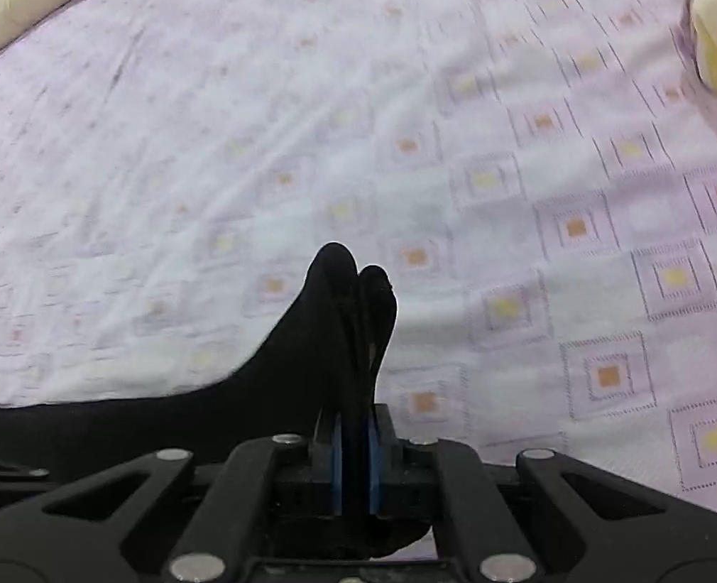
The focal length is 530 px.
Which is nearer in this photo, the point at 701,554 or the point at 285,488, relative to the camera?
the point at 701,554

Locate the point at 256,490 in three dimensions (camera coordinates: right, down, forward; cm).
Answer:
(-1.6, 3.2, 7.8)

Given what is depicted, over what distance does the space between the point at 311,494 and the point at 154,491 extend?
3.1 cm

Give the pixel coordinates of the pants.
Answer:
(342, 320)

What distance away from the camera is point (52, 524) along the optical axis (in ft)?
0.188

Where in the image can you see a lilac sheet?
(342, 72)

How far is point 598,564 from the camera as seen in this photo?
52 mm

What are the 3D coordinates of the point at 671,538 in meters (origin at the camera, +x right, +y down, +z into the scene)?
(0.042, 0.032, 0.055)

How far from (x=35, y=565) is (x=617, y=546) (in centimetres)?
7.3

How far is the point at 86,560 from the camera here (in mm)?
52

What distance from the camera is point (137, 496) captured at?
72 millimetres

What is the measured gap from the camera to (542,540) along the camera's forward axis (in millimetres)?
71

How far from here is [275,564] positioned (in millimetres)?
60

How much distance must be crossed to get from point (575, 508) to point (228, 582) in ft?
0.158

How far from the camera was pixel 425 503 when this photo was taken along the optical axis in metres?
0.092

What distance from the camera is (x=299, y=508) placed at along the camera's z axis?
94 mm
